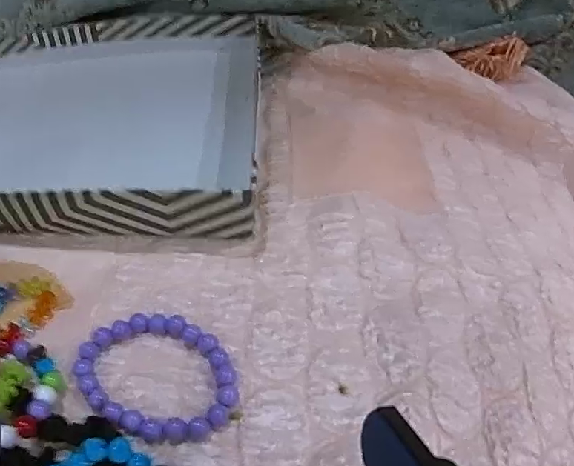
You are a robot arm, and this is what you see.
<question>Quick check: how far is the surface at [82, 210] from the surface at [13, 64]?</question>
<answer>That's roughly 26.6 cm.</answer>
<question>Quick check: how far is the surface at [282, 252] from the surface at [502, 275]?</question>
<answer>That's roughly 12.8 cm.</answer>
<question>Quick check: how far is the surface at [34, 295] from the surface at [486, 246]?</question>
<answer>That's roughly 25.6 cm.</answer>
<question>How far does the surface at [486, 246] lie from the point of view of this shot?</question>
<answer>I'd estimate 25.4 cm.</answer>
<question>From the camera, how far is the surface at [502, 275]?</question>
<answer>Around 23.9 cm.</answer>
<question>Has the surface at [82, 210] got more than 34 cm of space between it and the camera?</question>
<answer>no</answer>
